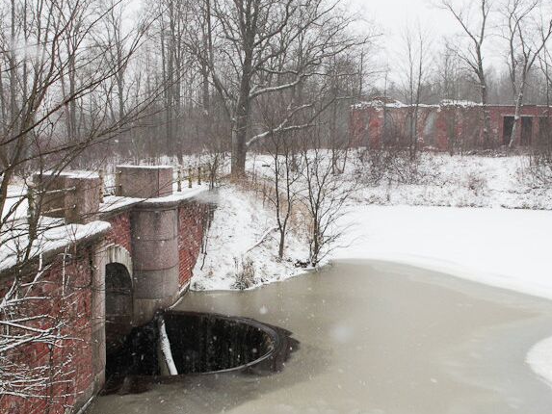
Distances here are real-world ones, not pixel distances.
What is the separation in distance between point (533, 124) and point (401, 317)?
29031 millimetres

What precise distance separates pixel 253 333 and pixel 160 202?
350 cm

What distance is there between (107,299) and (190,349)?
2139mm

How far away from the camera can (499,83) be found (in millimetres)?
80170

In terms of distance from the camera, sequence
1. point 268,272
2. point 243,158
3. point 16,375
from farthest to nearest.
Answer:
1. point 243,158
2. point 268,272
3. point 16,375

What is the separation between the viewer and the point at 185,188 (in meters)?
16.3

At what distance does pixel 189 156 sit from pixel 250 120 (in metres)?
6.51

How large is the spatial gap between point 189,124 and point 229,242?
17.9 m

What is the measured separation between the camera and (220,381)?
962 cm

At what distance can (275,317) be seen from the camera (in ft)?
43.3

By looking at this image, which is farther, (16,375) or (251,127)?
(251,127)

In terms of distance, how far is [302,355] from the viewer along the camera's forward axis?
35.8 ft

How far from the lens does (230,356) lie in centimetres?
1195

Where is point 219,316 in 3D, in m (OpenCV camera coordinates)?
(-1.25, 2.39, 12.40)

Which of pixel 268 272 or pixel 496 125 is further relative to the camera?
pixel 496 125

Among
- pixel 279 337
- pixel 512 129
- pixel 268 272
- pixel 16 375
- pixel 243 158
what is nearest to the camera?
pixel 16 375

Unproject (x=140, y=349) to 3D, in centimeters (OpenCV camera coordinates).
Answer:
(-292, 308, 1215)

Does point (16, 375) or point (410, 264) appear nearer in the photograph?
point (16, 375)

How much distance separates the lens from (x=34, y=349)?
22.0 feet

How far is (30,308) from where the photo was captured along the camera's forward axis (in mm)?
6525

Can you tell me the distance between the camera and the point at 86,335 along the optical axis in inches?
339

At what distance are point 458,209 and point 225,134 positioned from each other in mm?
11894

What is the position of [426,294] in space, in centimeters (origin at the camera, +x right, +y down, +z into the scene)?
(407, 236, 1549)
